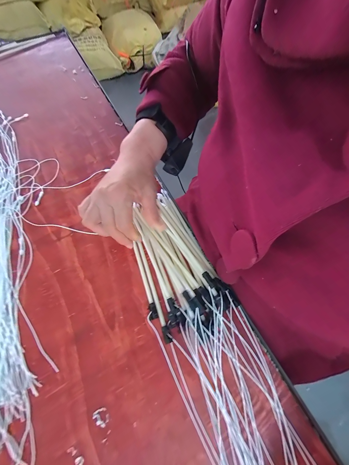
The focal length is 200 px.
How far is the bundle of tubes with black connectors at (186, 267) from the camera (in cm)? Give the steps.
Edges: (134, 204), (212, 334)
Physical span ≈ 24.1 cm
Apparent span = √((212 - 134)² + (334 - 204)²) = 152 px
Depth = focal length · physical span / apparent span = 200 · 24.1 / 152 = 31.7 cm
